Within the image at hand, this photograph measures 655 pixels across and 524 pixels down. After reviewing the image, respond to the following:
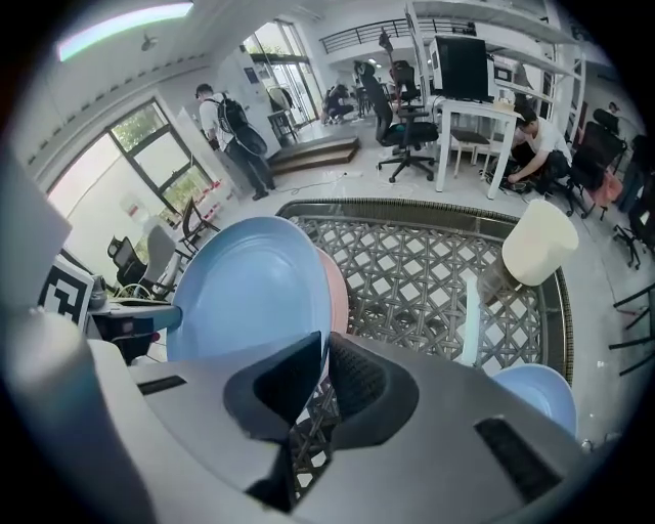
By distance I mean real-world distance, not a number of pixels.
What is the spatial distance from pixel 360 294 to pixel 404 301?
63mm

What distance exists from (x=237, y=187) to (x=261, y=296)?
2928 millimetres

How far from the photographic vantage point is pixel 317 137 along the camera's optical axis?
8.502 feet

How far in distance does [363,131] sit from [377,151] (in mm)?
532

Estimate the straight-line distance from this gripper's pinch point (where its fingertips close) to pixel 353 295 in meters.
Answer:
0.126

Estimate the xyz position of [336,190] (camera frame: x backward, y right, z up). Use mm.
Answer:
(-1612, 91, 751)

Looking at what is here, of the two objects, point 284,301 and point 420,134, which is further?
point 420,134

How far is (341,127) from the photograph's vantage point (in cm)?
261.7

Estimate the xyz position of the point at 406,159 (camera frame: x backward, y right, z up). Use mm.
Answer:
(-1307, 798, 1015)

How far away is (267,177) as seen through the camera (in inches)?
84.57

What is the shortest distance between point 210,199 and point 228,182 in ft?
1.412

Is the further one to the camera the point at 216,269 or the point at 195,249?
the point at 195,249

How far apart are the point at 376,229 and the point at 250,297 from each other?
23.4 centimetres

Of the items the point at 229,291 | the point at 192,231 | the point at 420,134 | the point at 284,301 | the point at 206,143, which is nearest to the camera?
the point at 284,301

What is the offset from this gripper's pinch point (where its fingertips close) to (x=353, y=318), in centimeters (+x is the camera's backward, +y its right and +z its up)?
(-9.8, 4.3, -2.9)

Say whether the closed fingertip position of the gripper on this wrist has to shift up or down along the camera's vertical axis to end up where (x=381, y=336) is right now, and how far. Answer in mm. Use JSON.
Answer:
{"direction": "down", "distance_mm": 45}

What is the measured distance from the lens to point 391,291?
20.8cm

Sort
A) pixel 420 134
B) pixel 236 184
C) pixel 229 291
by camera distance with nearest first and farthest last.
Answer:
pixel 229 291 → pixel 420 134 → pixel 236 184

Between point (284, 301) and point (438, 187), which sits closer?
point (284, 301)

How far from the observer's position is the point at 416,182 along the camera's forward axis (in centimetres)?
128.8

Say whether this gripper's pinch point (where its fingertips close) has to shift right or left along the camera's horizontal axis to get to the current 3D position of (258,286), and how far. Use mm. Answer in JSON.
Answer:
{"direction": "left", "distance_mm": 76}

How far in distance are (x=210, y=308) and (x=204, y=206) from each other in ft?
9.276

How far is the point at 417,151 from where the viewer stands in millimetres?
1382

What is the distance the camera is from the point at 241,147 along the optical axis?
1.799 metres

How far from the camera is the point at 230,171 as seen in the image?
2133mm

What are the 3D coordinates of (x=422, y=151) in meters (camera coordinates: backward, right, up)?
(-1.419, 1.094, 1.248)

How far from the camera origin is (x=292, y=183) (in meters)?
2.115
